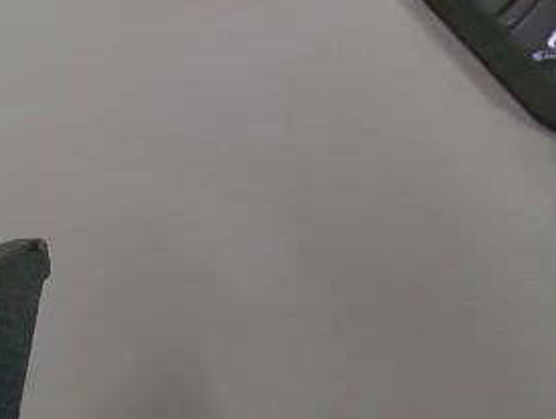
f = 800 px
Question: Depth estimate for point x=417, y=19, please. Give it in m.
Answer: 0.247

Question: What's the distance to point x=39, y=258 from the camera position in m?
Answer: 0.101

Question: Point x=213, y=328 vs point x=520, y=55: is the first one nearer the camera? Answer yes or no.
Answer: yes

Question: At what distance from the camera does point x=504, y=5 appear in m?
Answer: 0.256

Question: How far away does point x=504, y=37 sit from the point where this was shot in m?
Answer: 0.237

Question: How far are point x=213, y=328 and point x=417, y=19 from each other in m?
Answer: 0.135

